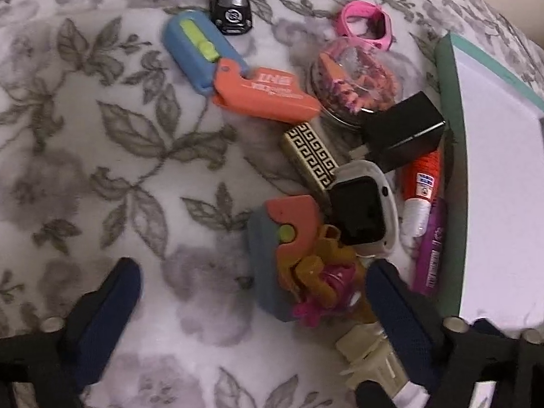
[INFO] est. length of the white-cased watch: 2.2 in
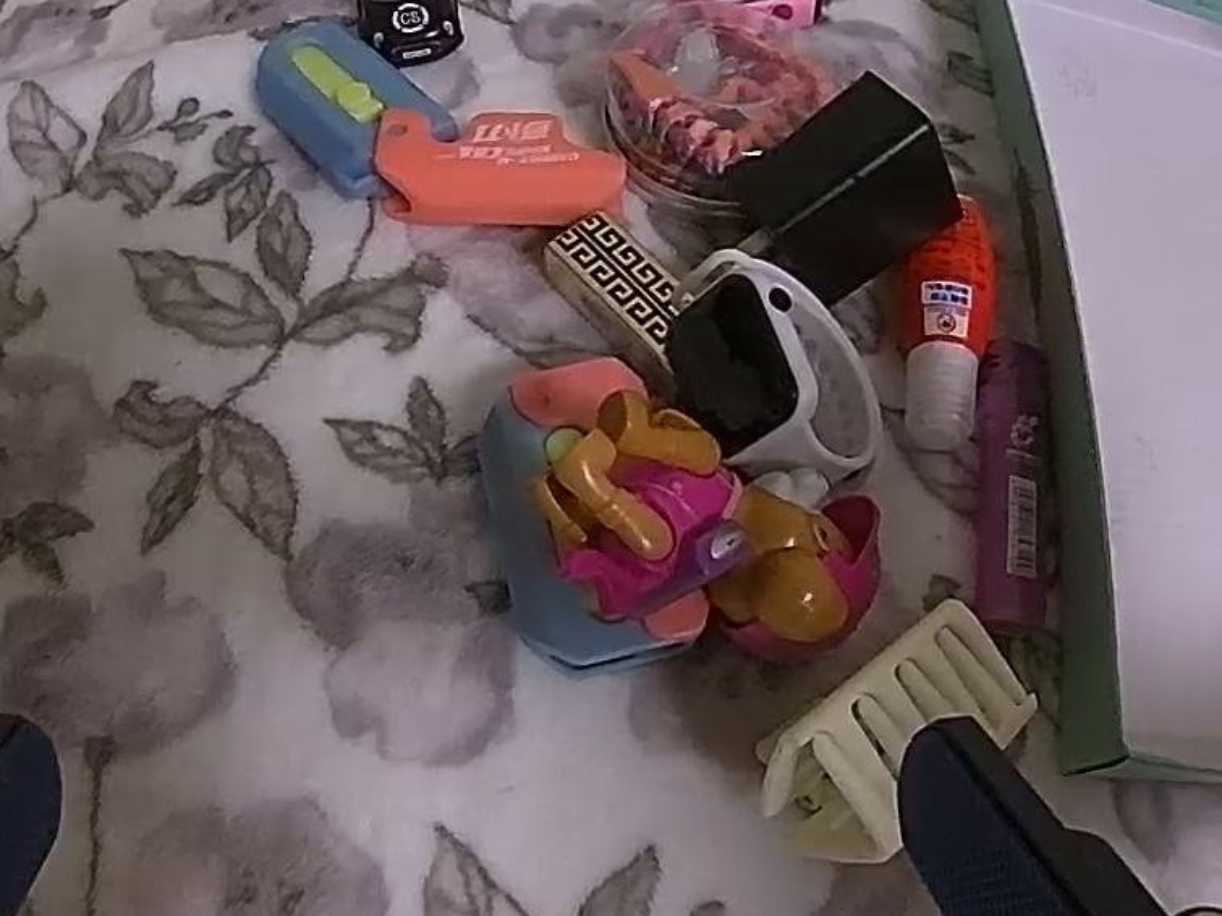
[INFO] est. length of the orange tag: 2.7 in
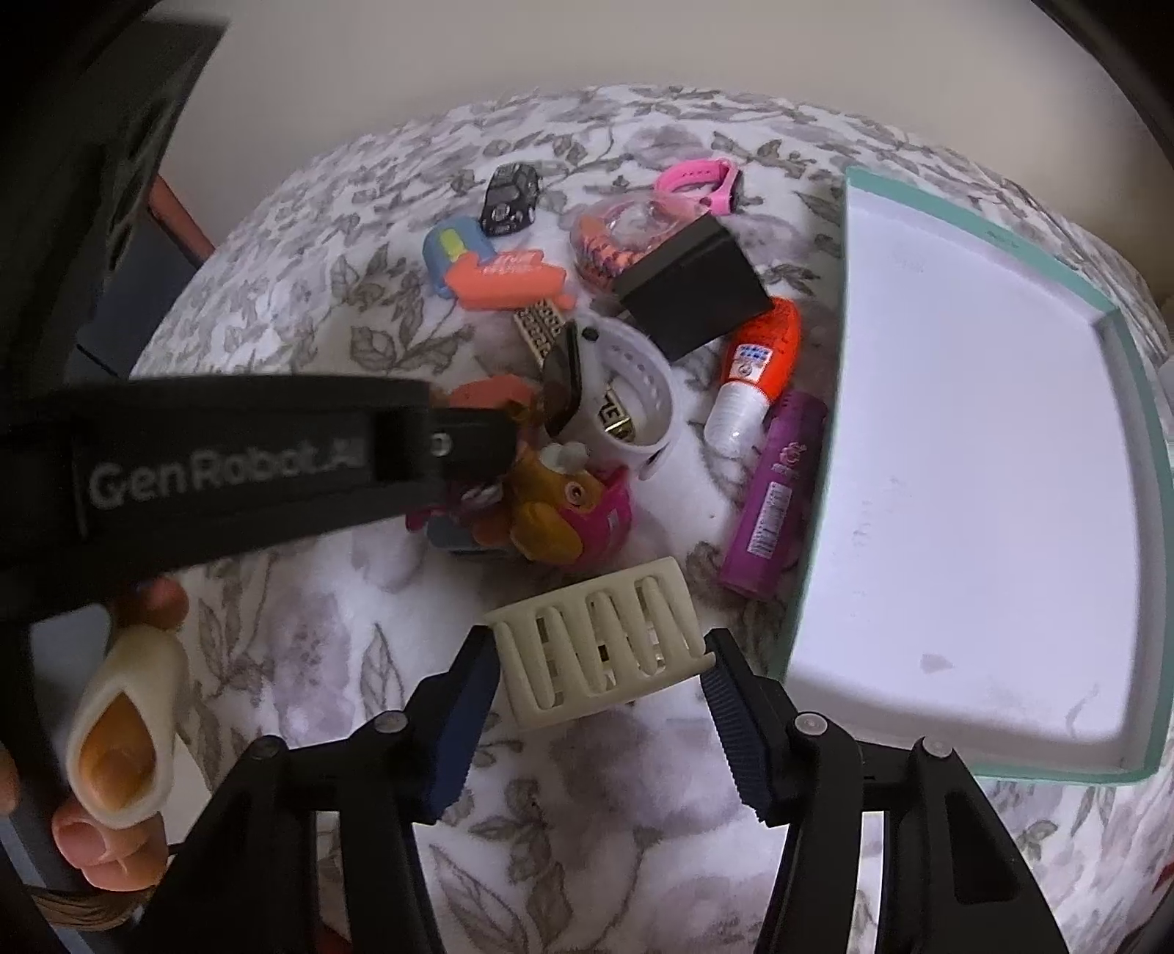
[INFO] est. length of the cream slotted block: 2.0 in
